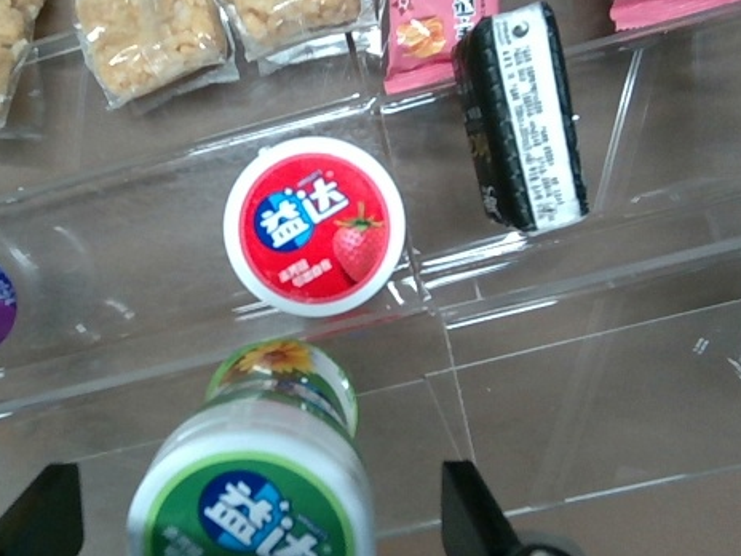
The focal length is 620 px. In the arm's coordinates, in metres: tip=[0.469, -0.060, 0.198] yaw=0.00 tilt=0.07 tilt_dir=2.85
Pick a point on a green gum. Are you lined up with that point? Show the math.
Green gum: pixel (249, 521)
Spot straight below the gripper: (267, 468)
Gap right in the picture ≈ 0.000 m
Gap up in the picture ≈ 0.000 m
Picture right, in the arm's axes = (cos(yaw), sin(yaw)) = (cos(0.00), sin(0.00)) = (1.000, 0.000)
Picture up, in the arm's axes = (-sin(yaw), cos(yaw)) = (0.000, 1.000)
Move = gap right * picture right + gap up * picture up = 0.000 * (1.000, 0.000) + 0.000 * (0.000, 1.000) = (0.000, 0.000) m
Target = tip + move = (0.469, -0.060) + (0.000, 0.000) = (0.469, -0.060) m
Length of the move = sqrt(0.000^2 + 0.000^2) = 0.000 m
Lined up (within 0.02 m)? 0.000 < 0.02, so yes
